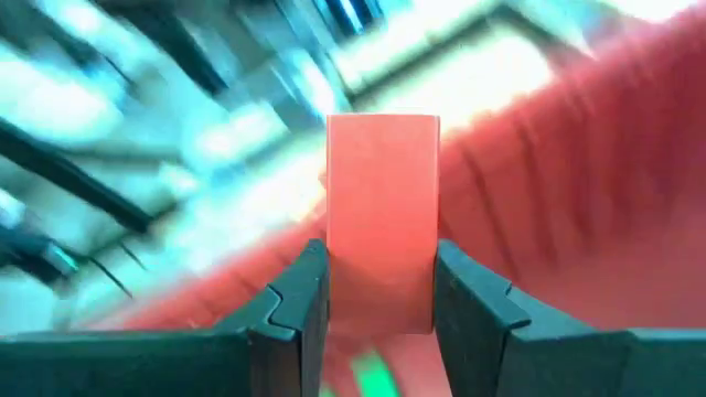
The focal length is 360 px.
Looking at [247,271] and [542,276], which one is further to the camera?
[542,276]

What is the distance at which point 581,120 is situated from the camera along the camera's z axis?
0.652 ft

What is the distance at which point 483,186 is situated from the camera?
0.713 feet

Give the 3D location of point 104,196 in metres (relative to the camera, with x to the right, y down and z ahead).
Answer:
(-0.423, -0.004, 0.614)

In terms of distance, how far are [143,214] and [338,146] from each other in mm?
687

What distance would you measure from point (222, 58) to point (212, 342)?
0.614 metres

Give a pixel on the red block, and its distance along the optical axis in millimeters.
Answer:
(384, 221), 96 millimeters

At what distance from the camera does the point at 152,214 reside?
67.9 centimetres

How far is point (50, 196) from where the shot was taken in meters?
0.641

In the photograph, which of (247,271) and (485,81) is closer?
(247,271)

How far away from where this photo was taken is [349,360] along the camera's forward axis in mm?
353

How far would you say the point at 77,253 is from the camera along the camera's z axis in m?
0.744

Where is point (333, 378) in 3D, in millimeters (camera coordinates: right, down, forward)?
(-16, 179, 356)

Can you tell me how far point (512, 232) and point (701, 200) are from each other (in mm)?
160

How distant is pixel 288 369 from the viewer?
0.166 feet

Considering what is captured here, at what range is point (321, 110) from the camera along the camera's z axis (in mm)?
599

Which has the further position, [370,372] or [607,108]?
[370,372]

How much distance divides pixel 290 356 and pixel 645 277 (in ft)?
1.118
